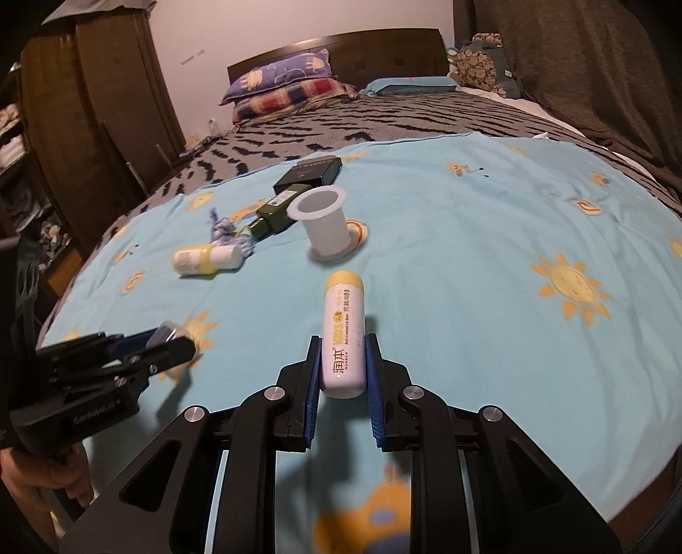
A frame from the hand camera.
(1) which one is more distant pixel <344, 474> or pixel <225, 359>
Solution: pixel <225, 359>
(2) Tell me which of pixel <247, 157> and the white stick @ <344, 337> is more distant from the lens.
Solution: pixel <247, 157>
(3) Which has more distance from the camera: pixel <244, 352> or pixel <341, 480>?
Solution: pixel <244, 352>
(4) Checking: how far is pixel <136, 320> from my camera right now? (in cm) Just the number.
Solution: 21.5
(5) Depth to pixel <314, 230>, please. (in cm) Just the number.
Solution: 19.8
